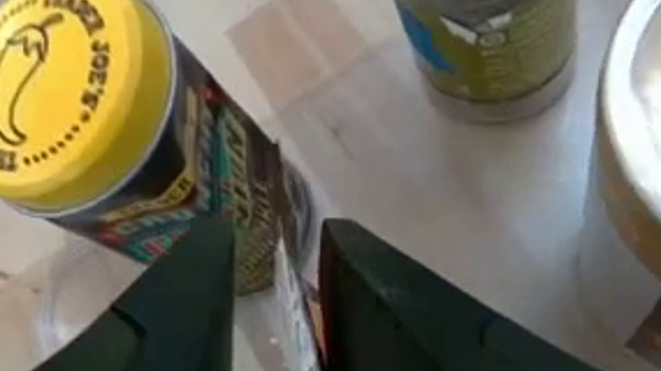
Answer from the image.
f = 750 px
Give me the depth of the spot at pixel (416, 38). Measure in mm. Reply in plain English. The z-distance from the camera to the spot at pixel (416, 38) is 193 mm.
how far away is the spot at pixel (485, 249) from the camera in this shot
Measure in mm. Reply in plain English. From the viewpoint of this photo, the spot at pixel (485, 249) is 225 mm away.
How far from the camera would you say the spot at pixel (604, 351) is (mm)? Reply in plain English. From the viewpoint of this photo, the spot at pixel (604, 351) is 210 mm away.
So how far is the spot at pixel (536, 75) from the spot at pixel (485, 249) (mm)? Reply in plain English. The distance separating the spot at pixel (536, 75) and the spot at pixel (485, 249) is roughly 51 mm.
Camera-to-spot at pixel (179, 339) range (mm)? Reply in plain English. Looking through the camera, the spot at pixel (179, 339) is about 68 mm away.
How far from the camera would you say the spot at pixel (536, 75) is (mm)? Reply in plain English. In camera coordinates, the spot at pixel (536, 75) has a depth of 206 mm.
